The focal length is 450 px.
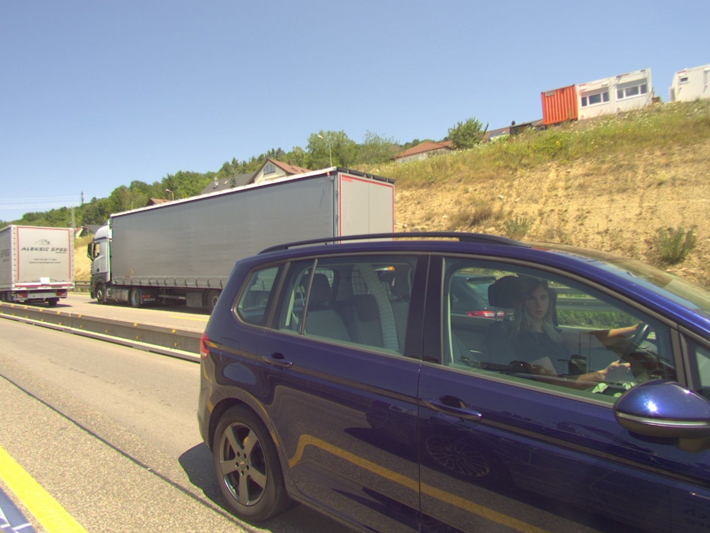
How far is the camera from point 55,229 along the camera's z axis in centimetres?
1825

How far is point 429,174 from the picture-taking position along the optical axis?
27538 mm

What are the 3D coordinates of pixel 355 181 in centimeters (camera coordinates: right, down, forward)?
(4, -198, 1076)

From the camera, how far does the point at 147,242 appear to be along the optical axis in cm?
1755

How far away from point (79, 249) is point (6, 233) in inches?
105

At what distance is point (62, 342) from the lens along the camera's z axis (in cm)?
978

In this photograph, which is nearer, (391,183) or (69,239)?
(391,183)

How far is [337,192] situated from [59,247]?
13.9 meters

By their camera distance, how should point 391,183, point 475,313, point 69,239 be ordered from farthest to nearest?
point 69,239
point 391,183
point 475,313

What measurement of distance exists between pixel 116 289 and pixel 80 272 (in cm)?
163

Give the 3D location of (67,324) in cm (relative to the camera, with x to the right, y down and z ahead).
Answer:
(-731, 144, 1123)

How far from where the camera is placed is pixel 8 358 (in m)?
7.85

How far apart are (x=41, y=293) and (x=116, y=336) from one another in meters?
14.4

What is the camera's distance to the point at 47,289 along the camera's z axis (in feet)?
64.9

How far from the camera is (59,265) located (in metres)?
18.3

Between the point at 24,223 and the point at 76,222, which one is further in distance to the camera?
the point at 76,222

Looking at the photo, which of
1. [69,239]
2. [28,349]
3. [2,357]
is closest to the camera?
[2,357]

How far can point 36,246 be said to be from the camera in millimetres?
17711

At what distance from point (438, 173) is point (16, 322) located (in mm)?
22909

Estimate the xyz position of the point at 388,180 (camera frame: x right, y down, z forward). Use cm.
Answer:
(88, -218, 1176)

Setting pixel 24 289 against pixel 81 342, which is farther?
pixel 24 289

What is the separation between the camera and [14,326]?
12.8 m

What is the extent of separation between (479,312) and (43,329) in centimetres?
1309
